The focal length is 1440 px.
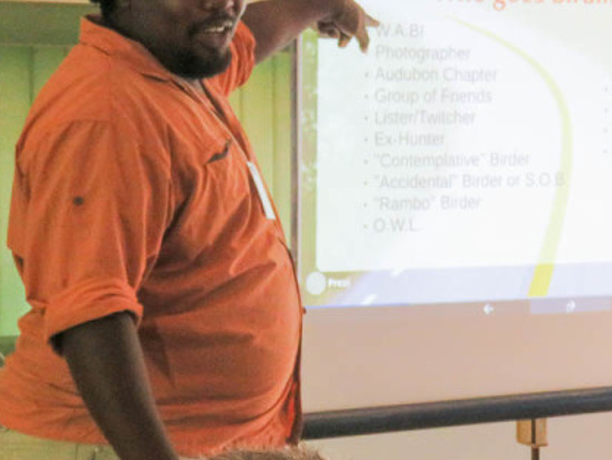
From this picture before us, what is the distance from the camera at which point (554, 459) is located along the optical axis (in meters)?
3.26

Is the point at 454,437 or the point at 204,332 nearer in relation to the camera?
the point at 204,332

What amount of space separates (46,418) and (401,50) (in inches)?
38.7

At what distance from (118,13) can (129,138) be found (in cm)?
25

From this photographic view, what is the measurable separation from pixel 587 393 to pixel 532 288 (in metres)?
0.22

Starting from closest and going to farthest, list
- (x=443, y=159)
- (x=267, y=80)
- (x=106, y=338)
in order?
(x=106, y=338) → (x=443, y=159) → (x=267, y=80)

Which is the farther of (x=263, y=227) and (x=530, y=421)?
(x=530, y=421)

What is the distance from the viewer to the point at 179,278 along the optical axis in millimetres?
1780

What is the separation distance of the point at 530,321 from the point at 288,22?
74 centimetres

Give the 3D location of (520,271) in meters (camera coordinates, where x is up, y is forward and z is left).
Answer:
(-0.07, 2.56, -0.38)

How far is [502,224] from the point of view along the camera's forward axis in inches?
99.6

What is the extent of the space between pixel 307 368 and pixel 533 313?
43 cm

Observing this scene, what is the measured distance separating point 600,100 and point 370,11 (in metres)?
0.48

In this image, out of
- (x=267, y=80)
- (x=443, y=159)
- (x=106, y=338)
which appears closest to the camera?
(x=106, y=338)

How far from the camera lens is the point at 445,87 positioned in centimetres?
248

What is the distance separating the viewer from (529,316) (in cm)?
259

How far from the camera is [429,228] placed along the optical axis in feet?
8.12

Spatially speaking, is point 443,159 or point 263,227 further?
point 443,159

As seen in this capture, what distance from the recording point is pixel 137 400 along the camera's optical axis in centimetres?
164

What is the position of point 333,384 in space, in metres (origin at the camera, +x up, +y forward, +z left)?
(-0.27, 2.49, -0.05)

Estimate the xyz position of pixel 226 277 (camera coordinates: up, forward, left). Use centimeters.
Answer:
(-6, 180, 10)

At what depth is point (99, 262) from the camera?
64.5 inches

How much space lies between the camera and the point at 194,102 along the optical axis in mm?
1834
